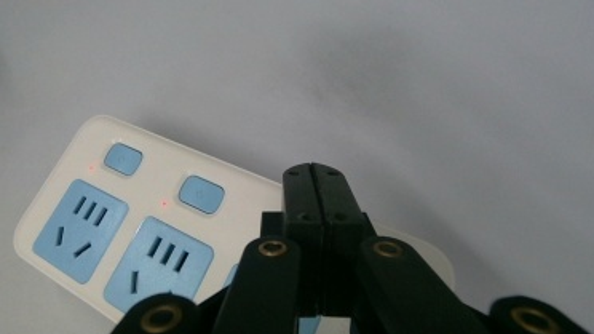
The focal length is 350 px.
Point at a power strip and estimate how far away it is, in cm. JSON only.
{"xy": [139, 226], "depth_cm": 13.2}
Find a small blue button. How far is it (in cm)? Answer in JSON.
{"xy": [123, 159], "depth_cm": 14.6}
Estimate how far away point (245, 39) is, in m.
0.189
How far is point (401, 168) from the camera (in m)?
0.143
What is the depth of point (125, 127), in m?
0.153
